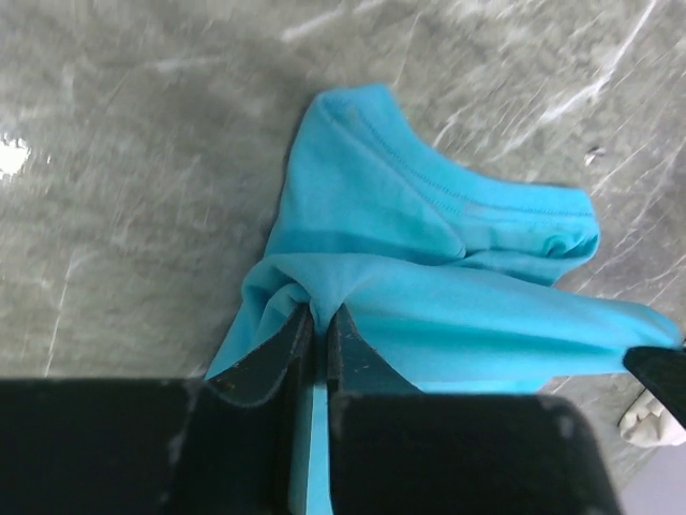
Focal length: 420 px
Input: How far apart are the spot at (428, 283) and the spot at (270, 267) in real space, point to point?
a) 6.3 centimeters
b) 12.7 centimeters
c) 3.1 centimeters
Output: a
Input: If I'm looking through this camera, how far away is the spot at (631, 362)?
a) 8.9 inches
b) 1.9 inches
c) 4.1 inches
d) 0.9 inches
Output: a
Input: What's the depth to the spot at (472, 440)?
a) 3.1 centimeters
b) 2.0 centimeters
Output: a
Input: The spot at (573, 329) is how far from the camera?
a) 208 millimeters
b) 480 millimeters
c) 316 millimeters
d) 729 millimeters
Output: a
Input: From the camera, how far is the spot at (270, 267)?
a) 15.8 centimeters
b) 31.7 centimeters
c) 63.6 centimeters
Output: a
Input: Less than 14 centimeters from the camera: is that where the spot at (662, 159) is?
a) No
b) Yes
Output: a
